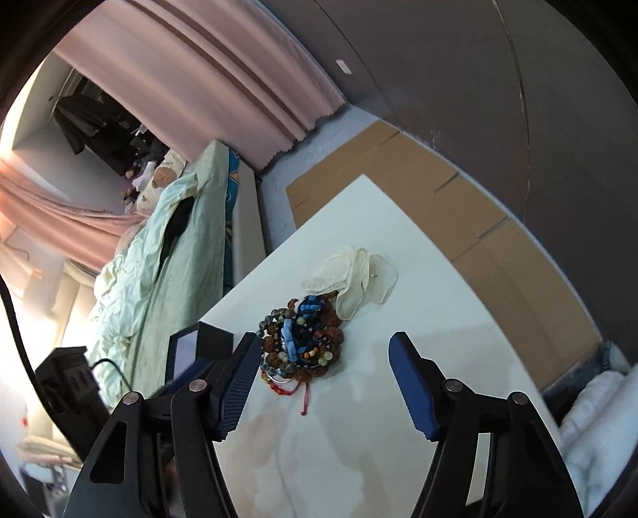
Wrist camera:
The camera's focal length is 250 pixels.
Ranking point 264,108 and the box at 199,346 by depth, the farther comes out as point 264,108.
The camera sees point 304,286 at a depth of 25.6 cm.
The real-world distance between point 251,269 and the box at 199,346 is approximately 54.1 cm.
The estimated depth of point 189,238 from the camera is 66.0 cm.
Point 163,196 is at a depth of 75.3 cm.
The camera is separated from point 377,210 by 25.9 cm.
The distance from the camera to point 251,269 is 79.1 cm.
